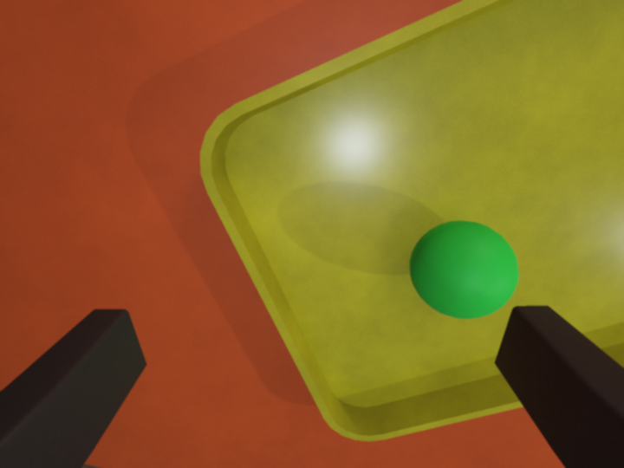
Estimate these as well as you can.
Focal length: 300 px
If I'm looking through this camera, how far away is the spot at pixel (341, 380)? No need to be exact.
The spot at pixel (341, 380) sits about 24 cm away.
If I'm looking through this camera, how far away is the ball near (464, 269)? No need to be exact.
The ball near (464, 269) sits about 15 cm away.
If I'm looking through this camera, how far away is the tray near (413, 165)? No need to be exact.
The tray near (413, 165) sits about 19 cm away.
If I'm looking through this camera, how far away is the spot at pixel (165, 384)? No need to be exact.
The spot at pixel (165, 384) sits about 26 cm away.
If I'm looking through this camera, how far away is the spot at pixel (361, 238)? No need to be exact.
The spot at pixel (361, 238) sits about 20 cm away.
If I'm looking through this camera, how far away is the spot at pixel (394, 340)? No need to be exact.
The spot at pixel (394, 340) sits about 23 cm away.
